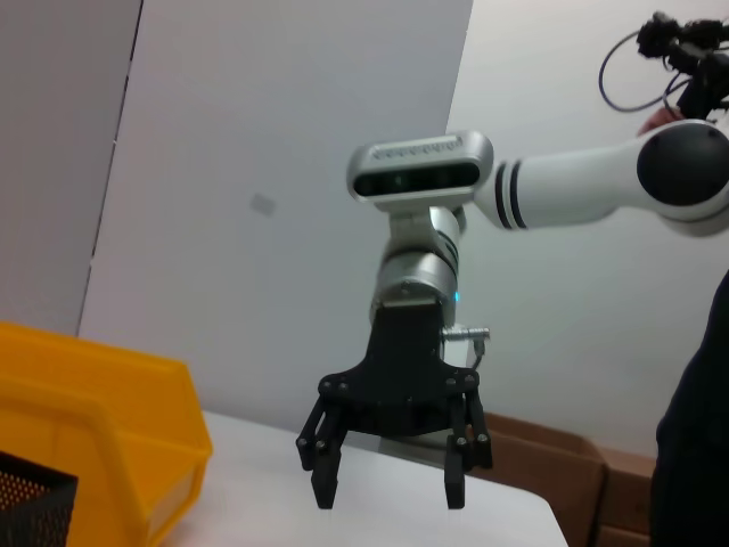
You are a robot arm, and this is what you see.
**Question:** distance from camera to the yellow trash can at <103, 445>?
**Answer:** 15.3 in.

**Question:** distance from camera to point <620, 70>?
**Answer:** 109.5 in.

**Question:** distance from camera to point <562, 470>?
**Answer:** 98.6 in.

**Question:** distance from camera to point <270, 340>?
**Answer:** 34.2 in.

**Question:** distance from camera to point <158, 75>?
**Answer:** 33.6 in.

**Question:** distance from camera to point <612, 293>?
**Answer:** 114.6 in.

